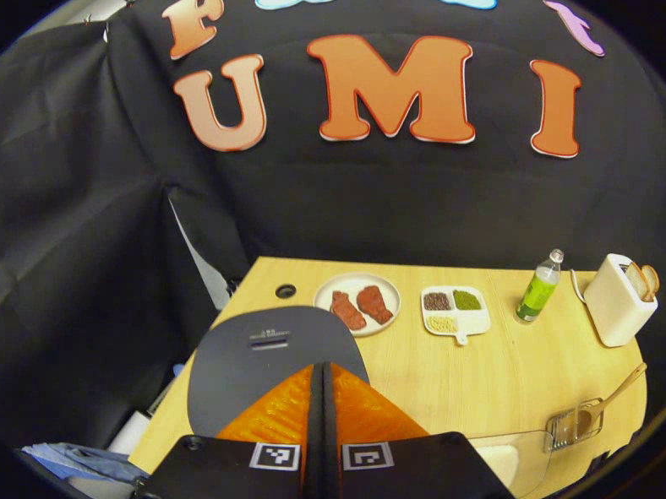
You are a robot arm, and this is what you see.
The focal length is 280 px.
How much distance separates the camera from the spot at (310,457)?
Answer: About 6.4 centimeters.
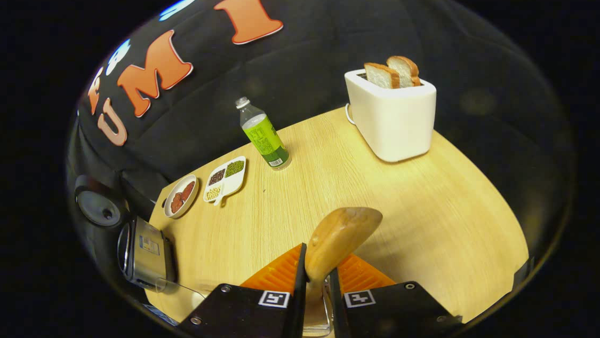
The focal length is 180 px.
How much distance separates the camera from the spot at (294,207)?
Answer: About 32.3 centimeters.
